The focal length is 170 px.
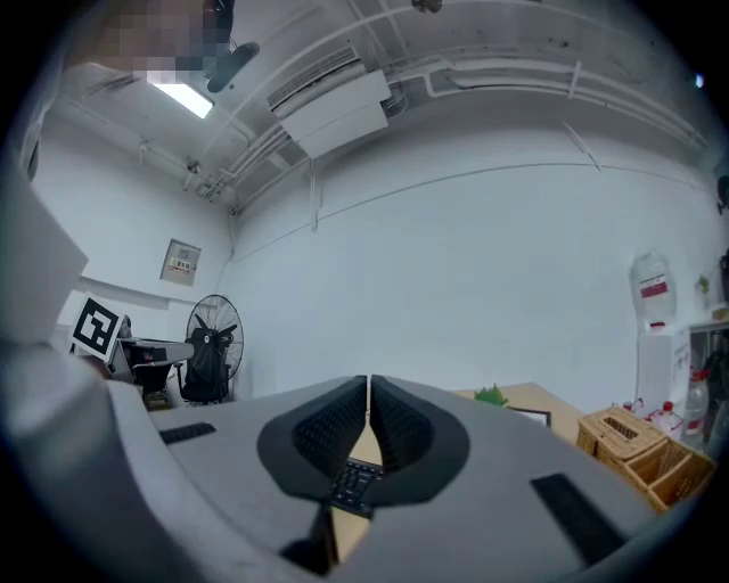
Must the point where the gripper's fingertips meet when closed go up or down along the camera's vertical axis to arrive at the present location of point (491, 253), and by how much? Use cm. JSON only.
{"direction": "up", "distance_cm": 25.9}

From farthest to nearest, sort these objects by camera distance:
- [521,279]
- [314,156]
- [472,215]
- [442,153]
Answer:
1. [314,156]
2. [442,153]
3. [472,215]
4. [521,279]

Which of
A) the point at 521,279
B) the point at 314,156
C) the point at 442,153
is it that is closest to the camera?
the point at 521,279

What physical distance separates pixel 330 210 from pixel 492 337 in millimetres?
1480

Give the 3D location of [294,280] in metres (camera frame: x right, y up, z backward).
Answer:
(-0.615, 0.086, -1.394)

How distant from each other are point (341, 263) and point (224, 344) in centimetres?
120.5

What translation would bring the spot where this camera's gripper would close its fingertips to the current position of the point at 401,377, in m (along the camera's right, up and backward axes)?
(0.199, -0.431, -0.787)

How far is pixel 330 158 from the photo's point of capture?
159.2 centimetres

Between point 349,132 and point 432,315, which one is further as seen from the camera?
point 349,132

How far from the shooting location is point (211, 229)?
1.815 metres

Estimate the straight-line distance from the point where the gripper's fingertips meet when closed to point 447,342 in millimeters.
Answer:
872

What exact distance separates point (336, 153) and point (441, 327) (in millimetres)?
1981

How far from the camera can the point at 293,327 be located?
1.300 meters

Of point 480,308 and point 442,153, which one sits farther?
point 442,153

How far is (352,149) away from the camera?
1483 mm

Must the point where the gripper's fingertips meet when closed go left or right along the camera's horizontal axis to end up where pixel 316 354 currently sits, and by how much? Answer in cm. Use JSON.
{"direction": "left", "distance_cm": 35.5}

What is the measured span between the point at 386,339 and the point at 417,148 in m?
1.508

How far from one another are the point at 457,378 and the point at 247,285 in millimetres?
2116

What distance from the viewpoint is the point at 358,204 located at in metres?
1.274

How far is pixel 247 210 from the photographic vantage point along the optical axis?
2096 mm

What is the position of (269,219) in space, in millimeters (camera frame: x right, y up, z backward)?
(-1170, 861, -1818)

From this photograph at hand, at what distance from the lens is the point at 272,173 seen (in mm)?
1797

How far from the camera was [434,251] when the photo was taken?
0.957 m

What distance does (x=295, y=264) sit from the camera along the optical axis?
142.9 centimetres

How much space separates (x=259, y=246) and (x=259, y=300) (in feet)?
2.185

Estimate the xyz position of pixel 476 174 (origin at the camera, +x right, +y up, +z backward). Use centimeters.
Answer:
(74.1, 78.6, -91.8)

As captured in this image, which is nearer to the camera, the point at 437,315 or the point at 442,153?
the point at 437,315
